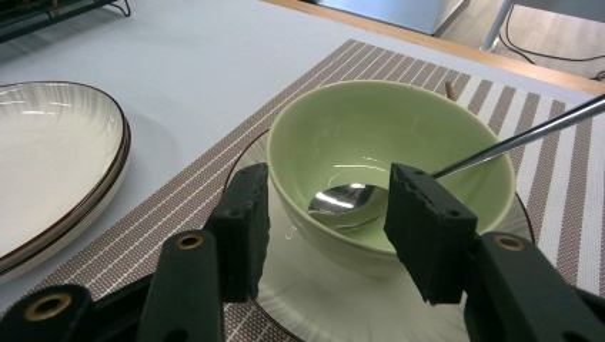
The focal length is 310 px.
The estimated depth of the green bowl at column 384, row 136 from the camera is 21.0 centimetres.
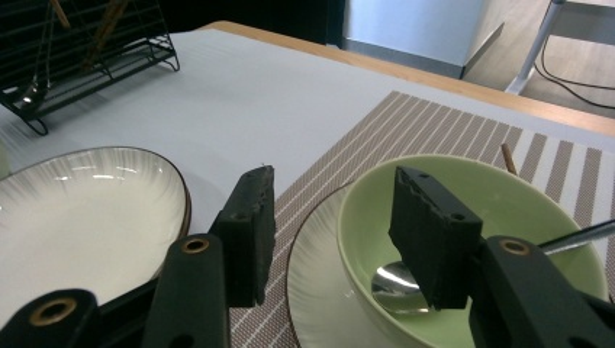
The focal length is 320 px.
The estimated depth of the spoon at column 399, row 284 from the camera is 18.6 centimetres.
